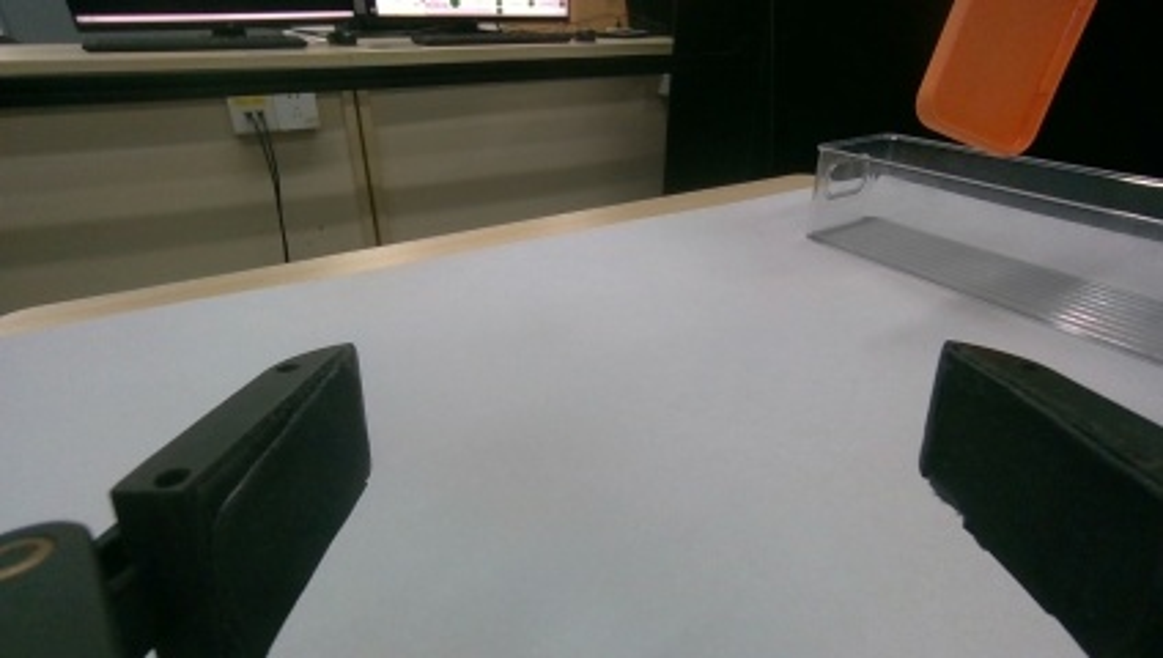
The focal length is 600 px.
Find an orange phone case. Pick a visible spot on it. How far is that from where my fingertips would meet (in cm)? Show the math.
Where the fingertips would meet: pixel (633, 368), depth ≈ 11.4 cm
Orange phone case: pixel (1008, 42), depth ≈ 31.7 cm
Ahead = object depth - fingertip depth = 31.7 - 11.4 = 20.3 cm
Right of the fingertips ≈ 21.9 cm
Down from the fingertips ≈ -16.2 cm
Total distance = √(ahead² + right² + down²) = √(20.3² + 21.9² + (-16.2)²) = 34.0 cm
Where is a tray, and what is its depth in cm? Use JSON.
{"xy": [1027, 231], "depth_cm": 35.5}
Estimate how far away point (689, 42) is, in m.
1.36
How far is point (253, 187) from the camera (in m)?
1.30
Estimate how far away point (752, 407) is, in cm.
28.1
